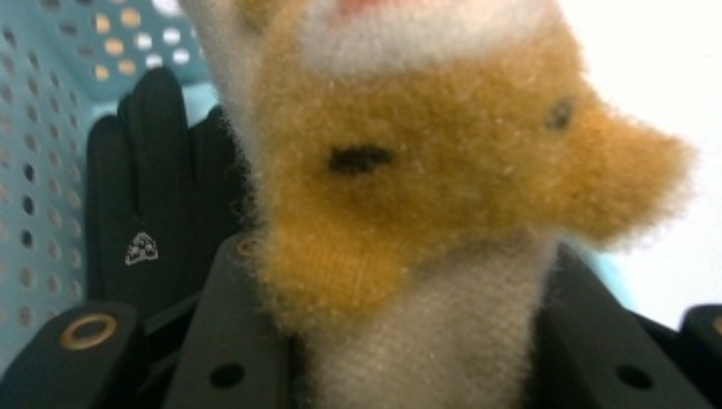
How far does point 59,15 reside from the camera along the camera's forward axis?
0.642 ft

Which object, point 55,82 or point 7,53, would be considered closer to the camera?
point 7,53

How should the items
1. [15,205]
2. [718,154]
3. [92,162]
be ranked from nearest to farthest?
[15,205] < [92,162] < [718,154]

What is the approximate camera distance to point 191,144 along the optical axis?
21.1 centimetres

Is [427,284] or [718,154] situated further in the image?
[718,154]

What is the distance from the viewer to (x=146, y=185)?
19.5 cm

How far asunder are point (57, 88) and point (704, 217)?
0.350 meters

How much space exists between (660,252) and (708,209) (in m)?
0.043

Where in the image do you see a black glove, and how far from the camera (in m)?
[150,213], 0.189 m

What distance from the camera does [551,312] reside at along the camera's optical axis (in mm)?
68

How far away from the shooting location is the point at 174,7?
20.8 centimetres

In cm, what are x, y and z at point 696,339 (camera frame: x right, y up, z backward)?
(4.6, -1.9, -6.3)

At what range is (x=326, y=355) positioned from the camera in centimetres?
6.2

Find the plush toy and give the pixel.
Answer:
(441, 152)

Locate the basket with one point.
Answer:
[7,183]

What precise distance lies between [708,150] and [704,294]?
89mm

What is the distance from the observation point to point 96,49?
0.215 meters

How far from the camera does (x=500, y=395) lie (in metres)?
0.066

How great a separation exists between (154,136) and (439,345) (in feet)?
0.614

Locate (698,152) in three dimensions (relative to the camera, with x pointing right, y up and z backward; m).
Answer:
(0.198, 0.030, -0.264)
